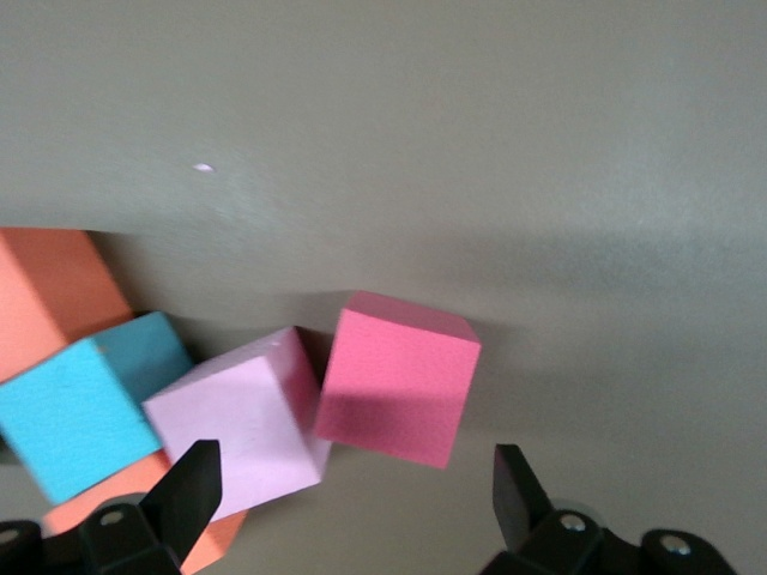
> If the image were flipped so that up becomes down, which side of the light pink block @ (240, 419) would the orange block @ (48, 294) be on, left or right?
Left.
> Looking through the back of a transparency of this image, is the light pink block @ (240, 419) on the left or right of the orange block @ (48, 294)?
Left.
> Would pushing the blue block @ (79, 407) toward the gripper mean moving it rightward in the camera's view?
Yes.
